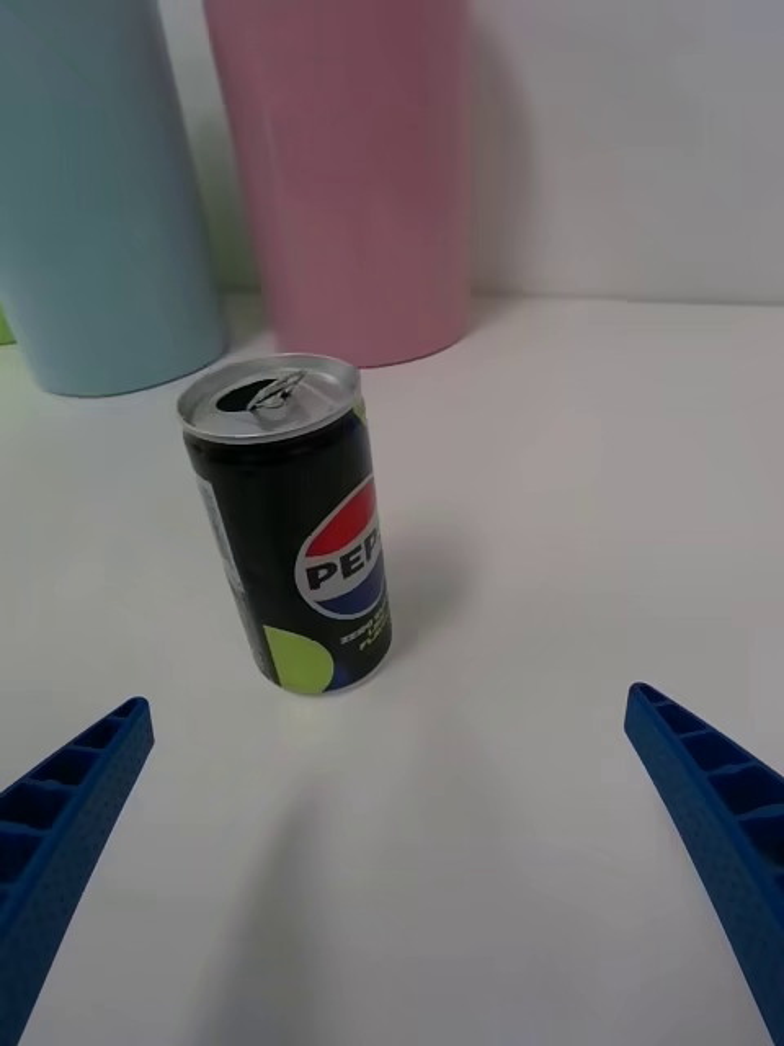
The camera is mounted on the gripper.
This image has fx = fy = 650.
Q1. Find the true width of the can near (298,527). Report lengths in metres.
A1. 0.05 metres

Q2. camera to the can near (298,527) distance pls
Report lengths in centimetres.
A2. 18 centimetres

